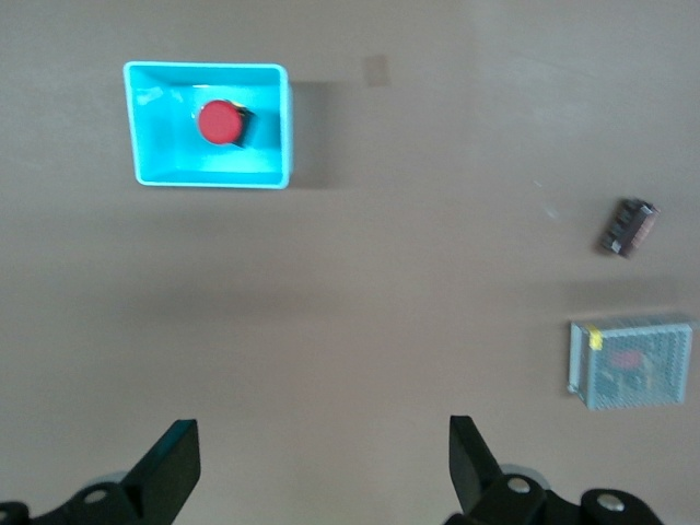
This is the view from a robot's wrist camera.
(1) What's the range from the camera to the red button at (220, 121) in centimetres? No need to be exact.
Solution: about 38 cm
(2) How much extra distance from the camera does the light-blue bin at (208, 175) have compared with the surface at (235, 69) in centimetres? No need to be exact.
Solution: about 7 cm
(3) From the camera, how far is the surface at (119, 261) in centimetres? No need to be exact.
Solution: about 50 cm
(4) Say the depth of the surface at (28, 333). In centimetres, please. No need to be exact.
Solution: about 53 cm
